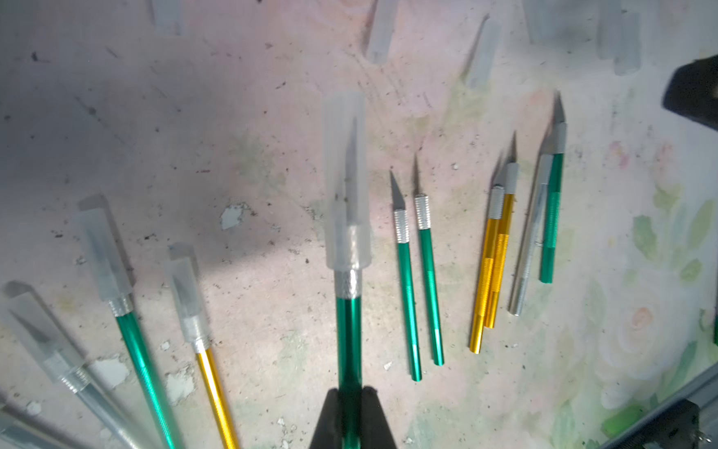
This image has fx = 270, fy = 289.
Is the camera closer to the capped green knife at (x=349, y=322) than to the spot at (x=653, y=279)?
Yes
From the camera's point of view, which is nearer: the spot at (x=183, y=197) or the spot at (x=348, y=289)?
The spot at (x=348, y=289)
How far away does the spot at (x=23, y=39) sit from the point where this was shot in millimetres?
113mm
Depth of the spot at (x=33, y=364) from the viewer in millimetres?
122mm
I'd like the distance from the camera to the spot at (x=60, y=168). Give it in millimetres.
121mm
